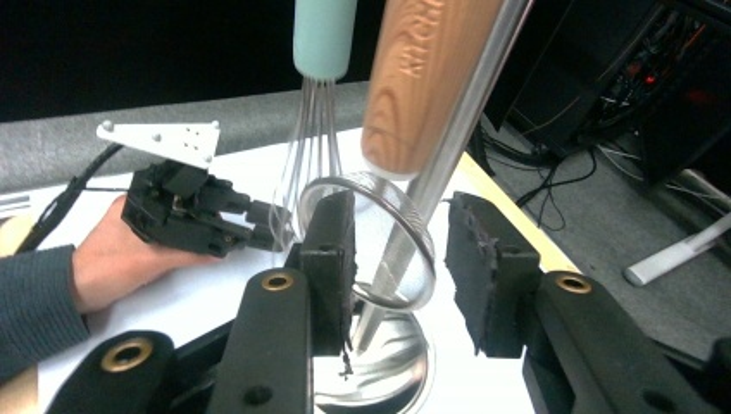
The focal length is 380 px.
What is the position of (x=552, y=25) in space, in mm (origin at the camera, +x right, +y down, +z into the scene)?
(581, -561, 1151)

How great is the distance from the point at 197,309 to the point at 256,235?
9.3 centimetres

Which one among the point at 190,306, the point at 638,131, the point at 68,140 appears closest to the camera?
the point at 190,306

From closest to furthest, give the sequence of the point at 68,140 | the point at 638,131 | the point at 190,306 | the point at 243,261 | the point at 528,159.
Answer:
the point at 190,306, the point at 243,261, the point at 68,140, the point at 528,159, the point at 638,131

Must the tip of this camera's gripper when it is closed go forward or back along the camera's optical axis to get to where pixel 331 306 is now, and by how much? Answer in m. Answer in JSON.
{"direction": "back", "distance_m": 0.038}

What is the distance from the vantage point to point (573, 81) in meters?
1.36

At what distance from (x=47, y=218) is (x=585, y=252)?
1488mm

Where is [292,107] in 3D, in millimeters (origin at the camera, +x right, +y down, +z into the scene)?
(-283, -385, 1461)

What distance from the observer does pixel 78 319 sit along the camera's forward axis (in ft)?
0.96

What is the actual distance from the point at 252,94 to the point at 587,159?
150.1 cm

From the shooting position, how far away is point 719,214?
1.56 meters

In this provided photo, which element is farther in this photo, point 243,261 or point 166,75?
point 166,75

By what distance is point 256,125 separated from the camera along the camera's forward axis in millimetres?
1366

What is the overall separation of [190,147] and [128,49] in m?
1.15

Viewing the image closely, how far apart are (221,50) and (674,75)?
6.079 feet

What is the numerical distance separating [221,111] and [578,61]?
4.260 ft

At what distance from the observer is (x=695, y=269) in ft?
4.51

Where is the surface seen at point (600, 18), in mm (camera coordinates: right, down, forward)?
(769, -614, 1211)

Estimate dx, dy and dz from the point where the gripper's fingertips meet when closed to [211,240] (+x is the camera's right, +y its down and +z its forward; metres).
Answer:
(-0.139, 0.022, 0.204)

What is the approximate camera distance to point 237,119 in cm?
136.8

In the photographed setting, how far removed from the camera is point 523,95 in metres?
1.56

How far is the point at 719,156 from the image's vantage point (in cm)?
160.9

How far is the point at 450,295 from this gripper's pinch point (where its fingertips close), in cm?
32.0

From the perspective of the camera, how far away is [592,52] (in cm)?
126.8

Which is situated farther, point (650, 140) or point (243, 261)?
point (650, 140)

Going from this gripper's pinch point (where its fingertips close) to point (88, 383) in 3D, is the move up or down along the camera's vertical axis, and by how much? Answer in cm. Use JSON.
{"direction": "down", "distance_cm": 1.7}
